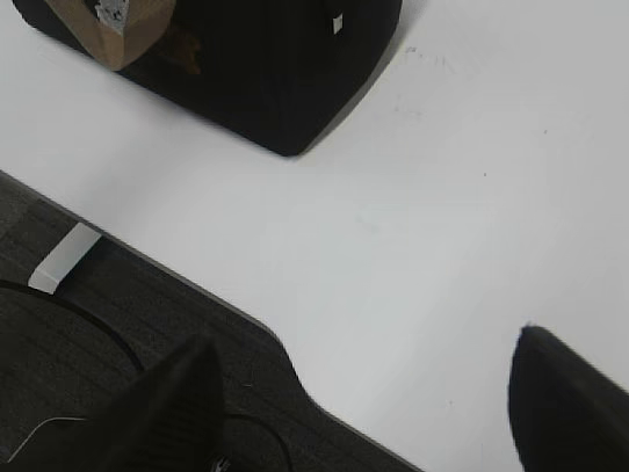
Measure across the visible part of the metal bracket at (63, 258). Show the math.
Actual size ≈ 6.4 cm
Edge pixels: (52, 248), (73, 267)
Size in pixels = √((73 - 52)² + (267 - 248)²) = 28 px
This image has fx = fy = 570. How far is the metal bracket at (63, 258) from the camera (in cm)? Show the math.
Distance = focal length × actual size / size in pixels = 570 × 6.4 / 28 = 130.3 cm
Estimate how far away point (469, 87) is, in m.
0.40
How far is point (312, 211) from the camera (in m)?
0.36
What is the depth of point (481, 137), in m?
0.38
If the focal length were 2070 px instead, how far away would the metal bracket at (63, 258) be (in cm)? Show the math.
Distance = focal length × actual size / size in pixels = 2070 × 6.4 / 28 = 473.1 cm
